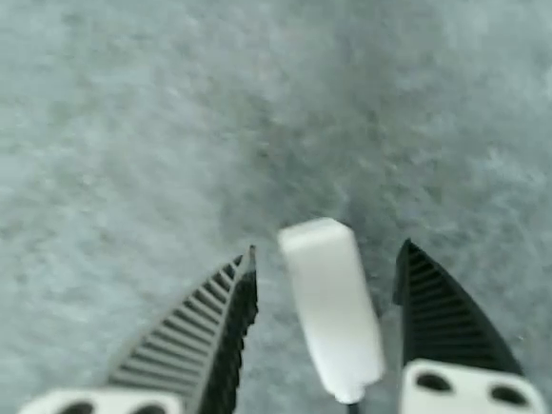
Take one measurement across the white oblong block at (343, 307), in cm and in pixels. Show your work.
Actual size: about 2.3 cm
Edge pixels: (299, 321), (371, 300)
Size in the image = sqrt((371 - 299)^2 + (321 - 300)^2) = 75 px
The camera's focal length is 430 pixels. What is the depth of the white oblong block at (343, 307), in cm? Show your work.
Distance from the camera = focal length * actual size / size in the image = 430 * 2.3 / 75 = 13.2 cm
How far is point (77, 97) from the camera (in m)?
0.163
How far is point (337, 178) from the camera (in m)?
0.156
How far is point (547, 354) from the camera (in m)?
0.150
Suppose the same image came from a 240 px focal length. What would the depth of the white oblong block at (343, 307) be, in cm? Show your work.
Distance from the camera = focal length * actual size / size in the image = 240 * 2.3 / 75 = 7.4 cm
